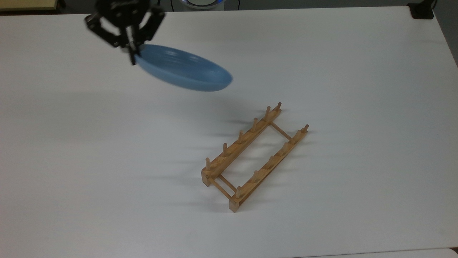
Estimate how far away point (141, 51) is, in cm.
56.1
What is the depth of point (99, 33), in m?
0.502
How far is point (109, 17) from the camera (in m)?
0.493
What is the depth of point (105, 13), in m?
0.487
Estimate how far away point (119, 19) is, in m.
0.494
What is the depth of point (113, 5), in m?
0.484
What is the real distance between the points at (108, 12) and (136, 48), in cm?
7.6
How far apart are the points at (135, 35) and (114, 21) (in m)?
0.041
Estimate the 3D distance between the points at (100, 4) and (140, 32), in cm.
7.3
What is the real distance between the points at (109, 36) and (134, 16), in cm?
5.3
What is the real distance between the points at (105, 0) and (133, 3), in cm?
4.5
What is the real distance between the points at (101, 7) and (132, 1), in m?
0.048
